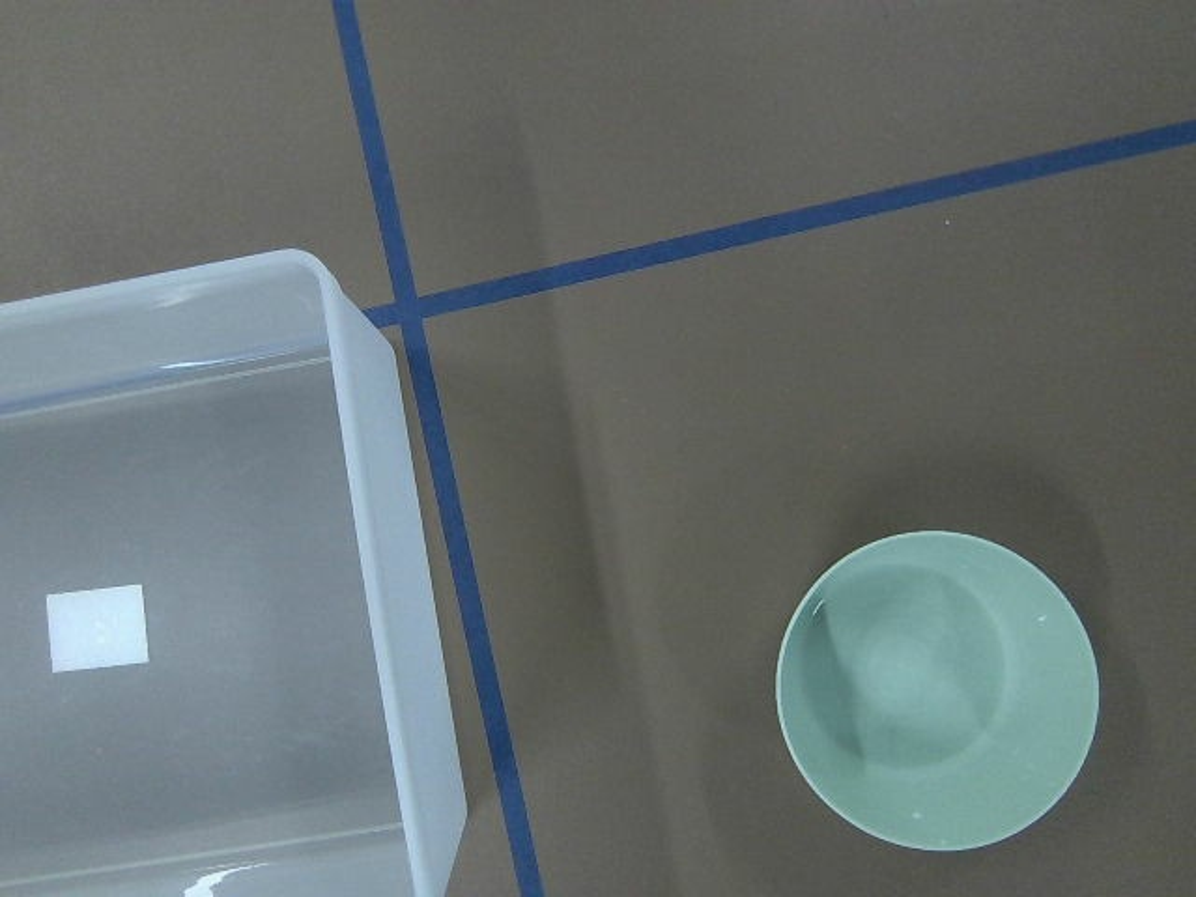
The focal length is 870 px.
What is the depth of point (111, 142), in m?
0.396
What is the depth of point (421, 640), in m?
0.340
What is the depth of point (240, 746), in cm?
38.0
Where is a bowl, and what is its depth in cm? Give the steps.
Position in the image: (940, 692)
Edges: (776, 690), (1097, 690)
Apparent size = 1097 - 776 = 321 px
Actual size ≈ 12.2 cm
Distance = focal length * actual size / apparent size = 870 * 12.2 / 321 = 33.1 cm
